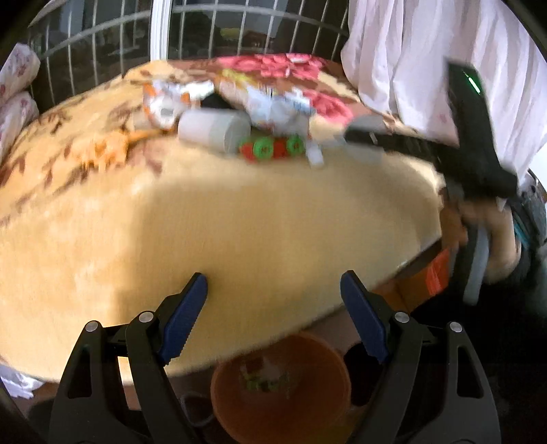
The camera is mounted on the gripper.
What is the distance between the orange bin seen at (280, 386) and the point at (197, 206), measured point to point?
Answer: A straight line from the orange bin seen at (280, 386) to the point at (197, 206) would be 488 mm long.
Can you tell if the point at (237, 169) is closer to the camera than the orange bin seen at (280, 386)?
Answer: Yes
I'm wondering how far the point at (331, 357) is from the point at (244, 119).
Answer: The actual distance between the point at (244, 119) and the point at (331, 357) is close to 386 mm.
